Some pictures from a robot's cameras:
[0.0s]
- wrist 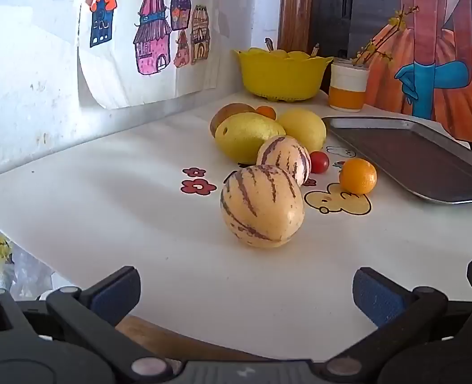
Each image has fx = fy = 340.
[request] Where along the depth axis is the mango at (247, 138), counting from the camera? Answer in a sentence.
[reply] Looking through the camera, the mango at (247, 138) is about 31.6 cm away.
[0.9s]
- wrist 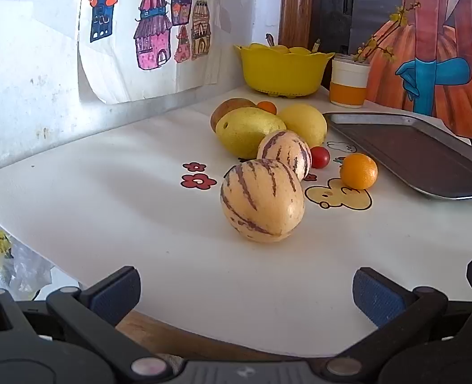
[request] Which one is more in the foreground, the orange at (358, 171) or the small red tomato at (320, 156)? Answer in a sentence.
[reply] The nearer to the camera, of the orange at (358, 171) and the small red tomato at (320, 156), is the orange.
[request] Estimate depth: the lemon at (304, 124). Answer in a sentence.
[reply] The scene depth at the lemon at (304, 124) is 34.9 cm.
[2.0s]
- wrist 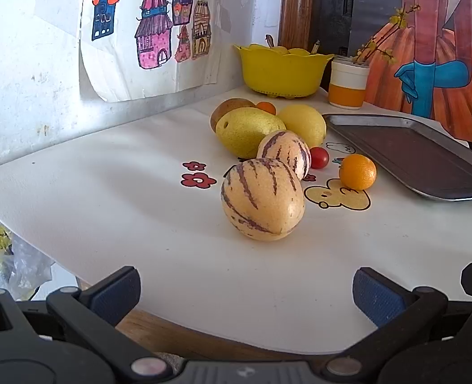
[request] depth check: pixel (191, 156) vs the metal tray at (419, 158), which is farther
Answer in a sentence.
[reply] From the camera's viewpoint, the farther of pixel (191, 156) and the metal tray at (419, 158) is the metal tray at (419, 158).
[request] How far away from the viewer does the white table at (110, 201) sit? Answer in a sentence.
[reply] The image puts the white table at (110, 201) at a depth of 22.2 cm.
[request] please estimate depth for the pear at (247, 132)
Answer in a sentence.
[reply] The pear at (247, 132) appears at a camera distance of 31.5 cm.
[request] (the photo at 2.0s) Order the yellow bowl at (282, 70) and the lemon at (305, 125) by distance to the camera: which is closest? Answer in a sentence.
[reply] Checking the yellow bowl at (282, 70) against the lemon at (305, 125), the one with less depth is the lemon.
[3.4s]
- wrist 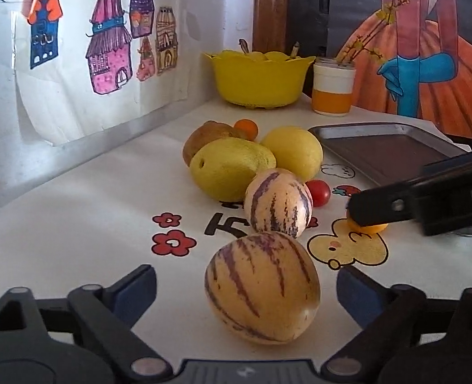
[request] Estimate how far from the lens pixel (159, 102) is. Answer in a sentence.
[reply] The camera's distance to pixel (159, 102) comes out to 45.4 cm.
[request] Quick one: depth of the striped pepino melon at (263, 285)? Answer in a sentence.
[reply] As far as I can tell, the striped pepino melon at (263, 285) is 13.0 cm from the camera.
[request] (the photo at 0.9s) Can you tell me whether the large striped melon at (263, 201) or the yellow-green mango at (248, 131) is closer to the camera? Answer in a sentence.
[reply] Depth-wise, of the large striped melon at (263, 201) and the yellow-green mango at (248, 131), the nearer is the large striped melon.
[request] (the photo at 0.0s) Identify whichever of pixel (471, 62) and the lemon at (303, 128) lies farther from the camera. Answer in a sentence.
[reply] Given pixel (471, 62) and the lemon at (303, 128), the farther one from the lens is pixel (471, 62).
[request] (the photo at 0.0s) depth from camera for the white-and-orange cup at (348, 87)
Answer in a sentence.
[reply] The scene depth at the white-and-orange cup at (348, 87) is 62.6 cm.
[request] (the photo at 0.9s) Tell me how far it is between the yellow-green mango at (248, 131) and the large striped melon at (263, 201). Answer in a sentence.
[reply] Between the yellow-green mango at (248, 131) and the large striped melon at (263, 201), the distance is 14.0 cm.
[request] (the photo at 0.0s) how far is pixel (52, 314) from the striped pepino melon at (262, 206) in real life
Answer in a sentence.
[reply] The striped pepino melon at (262, 206) and pixel (52, 314) sit about 13.2 cm from each other.
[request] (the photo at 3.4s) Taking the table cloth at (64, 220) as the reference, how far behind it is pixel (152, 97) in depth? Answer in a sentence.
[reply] Along the optical axis, pixel (152, 97) lies beyond the table cloth at (64, 220) by 21.0 cm.
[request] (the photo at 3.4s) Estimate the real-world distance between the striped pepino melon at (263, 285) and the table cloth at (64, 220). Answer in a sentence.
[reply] The striped pepino melon at (263, 285) and the table cloth at (64, 220) are 16.0 cm apart.
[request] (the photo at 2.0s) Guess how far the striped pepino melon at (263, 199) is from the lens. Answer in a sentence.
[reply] Measured from the camera, the striped pepino melon at (263, 199) is 19.0 cm away.
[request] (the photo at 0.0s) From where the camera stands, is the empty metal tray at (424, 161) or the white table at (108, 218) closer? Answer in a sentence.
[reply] Of the empty metal tray at (424, 161) and the white table at (108, 218), nearest the camera position is the white table.
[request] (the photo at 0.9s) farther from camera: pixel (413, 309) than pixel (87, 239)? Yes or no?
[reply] no
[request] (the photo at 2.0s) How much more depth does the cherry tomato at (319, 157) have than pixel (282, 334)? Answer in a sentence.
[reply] The additional distance from the camera to the cherry tomato at (319, 157), beyond pixel (282, 334), is 18.2 cm.
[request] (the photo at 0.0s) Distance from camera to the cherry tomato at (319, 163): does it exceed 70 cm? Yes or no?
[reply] no
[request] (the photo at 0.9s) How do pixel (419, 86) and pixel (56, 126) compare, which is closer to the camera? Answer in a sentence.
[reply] Between pixel (419, 86) and pixel (56, 126), the one more in the foreground is pixel (56, 126).
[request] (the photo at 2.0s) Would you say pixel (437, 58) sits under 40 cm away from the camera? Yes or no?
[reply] no
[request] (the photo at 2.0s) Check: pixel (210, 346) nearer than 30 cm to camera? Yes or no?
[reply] yes
